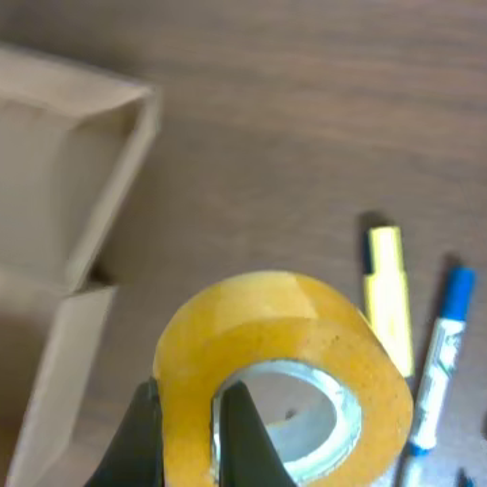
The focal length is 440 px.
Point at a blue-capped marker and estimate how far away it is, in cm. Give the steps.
Location: (449, 325)
Edge pixels: (418, 455), (464, 268)
Span in pixels = √((464 − 418)² + (455 − 268)²) = 193 px
True span ≈ 13.8 cm
Distance = focal length × true span ÷ span in pixels = 440 × 13.8 ÷ 193 = 31.5 cm
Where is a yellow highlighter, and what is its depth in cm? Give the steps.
Location: (386, 292)
Edge pixels: (367, 303), (408, 300)
Span in pixels = √((408 − 367)² + (303 − 300)²) = 41 px
True span ≈ 3.0 cm
Distance = focal length × true span ÷ span in pixels = 440 × 3.0 ÷ 41 = 32.2 cm
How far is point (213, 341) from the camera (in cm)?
8.2
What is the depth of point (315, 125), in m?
0.337
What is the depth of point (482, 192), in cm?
32.5
